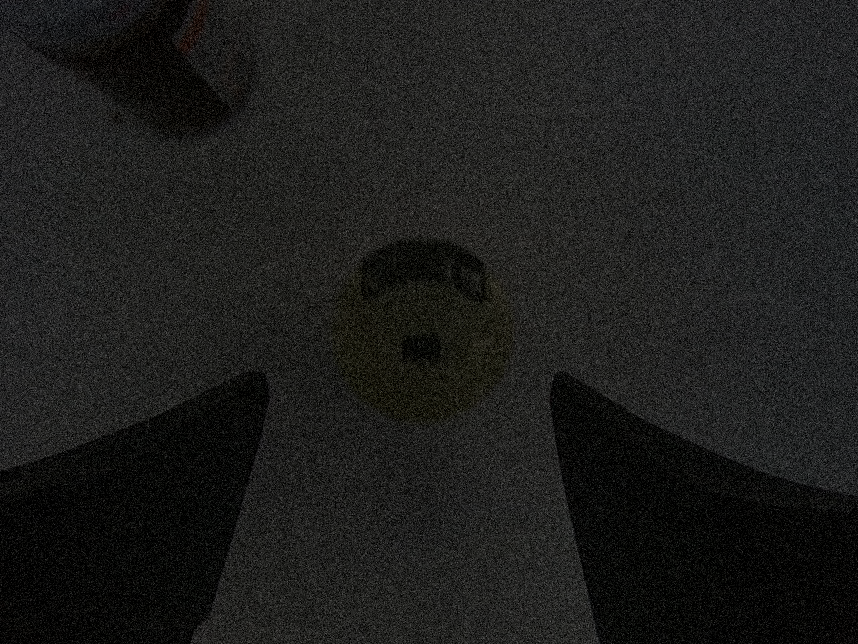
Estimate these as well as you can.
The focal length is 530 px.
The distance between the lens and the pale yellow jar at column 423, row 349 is 13.1 cm.
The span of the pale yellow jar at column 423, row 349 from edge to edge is 4.5 cm.
